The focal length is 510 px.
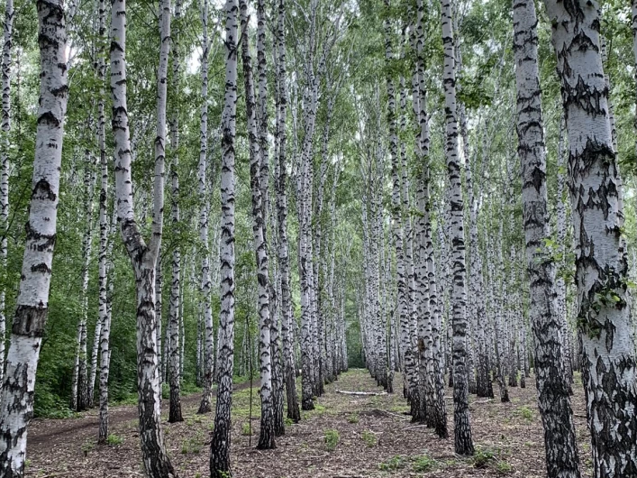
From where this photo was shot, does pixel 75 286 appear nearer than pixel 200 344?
Yes

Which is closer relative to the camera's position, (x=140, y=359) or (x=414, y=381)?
(x=140, y=359)

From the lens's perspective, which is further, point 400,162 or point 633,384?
point 400,162

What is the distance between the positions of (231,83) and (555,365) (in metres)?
6.40

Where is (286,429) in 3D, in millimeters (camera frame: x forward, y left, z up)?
(12213, 782, -4580)

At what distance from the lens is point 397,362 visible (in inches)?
1527

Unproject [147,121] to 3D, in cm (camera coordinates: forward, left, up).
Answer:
(2056, 697, 479)

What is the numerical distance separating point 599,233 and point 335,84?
58.2ft

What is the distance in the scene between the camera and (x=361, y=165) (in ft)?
86.5

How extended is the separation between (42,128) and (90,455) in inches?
304

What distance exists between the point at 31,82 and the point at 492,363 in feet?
86.4

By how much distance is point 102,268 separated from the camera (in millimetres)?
11681

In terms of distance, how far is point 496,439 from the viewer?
10.4 meters

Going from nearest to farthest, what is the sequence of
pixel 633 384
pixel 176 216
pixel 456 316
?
1. pixel 633 384
2. pixel 456 316
3. pixel 176 216

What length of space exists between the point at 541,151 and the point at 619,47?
13.4 m

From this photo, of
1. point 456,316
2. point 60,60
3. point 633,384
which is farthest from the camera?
point 456,316

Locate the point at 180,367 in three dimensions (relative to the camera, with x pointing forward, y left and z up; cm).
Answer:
(2603, 710, -660)

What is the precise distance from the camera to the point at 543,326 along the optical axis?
609 centimetres

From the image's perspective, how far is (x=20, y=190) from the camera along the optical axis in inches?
430

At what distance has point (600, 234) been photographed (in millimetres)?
3533

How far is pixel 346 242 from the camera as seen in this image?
42.2 metres

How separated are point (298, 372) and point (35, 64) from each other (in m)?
27.2

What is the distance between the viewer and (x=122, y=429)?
12.8 metres
